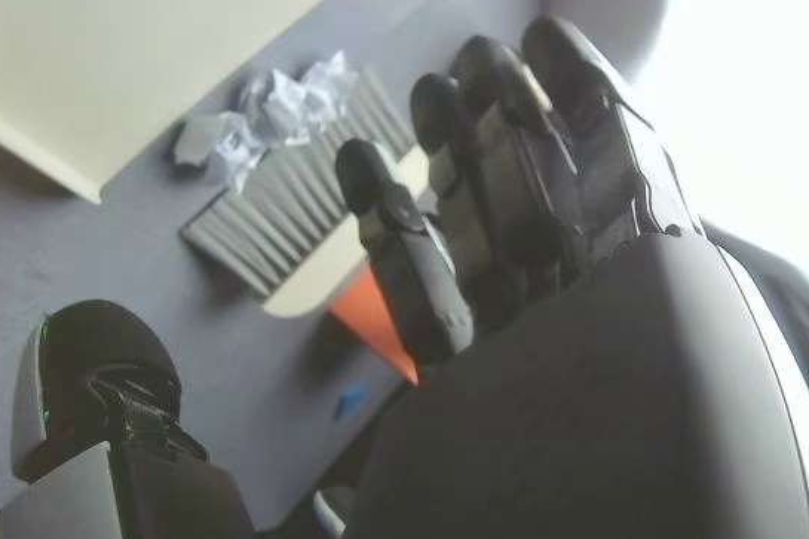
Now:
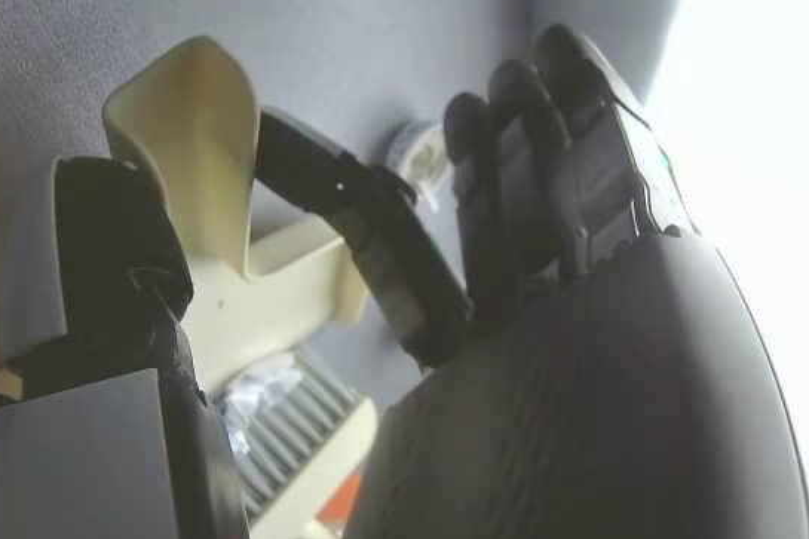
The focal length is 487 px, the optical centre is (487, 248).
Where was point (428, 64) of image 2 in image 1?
out of view
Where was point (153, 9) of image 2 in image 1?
out of view
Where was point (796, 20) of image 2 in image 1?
out of view
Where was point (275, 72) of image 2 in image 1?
out of view
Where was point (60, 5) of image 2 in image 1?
out of view
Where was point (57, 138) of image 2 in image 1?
out of view
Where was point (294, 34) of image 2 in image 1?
out of view
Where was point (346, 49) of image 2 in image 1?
out of view
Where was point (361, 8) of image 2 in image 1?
out of view
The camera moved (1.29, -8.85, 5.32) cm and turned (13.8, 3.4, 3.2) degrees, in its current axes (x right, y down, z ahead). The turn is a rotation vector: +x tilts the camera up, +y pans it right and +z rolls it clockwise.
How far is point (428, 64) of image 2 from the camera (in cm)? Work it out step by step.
Match in image 1: out of view, so can't triangulate
Estimated depth ≈ 24.1 cm
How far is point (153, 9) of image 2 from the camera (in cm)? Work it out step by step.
Match in image 1: out of view, so can't triangulate
Estimated depth ≈ 13.2 cm
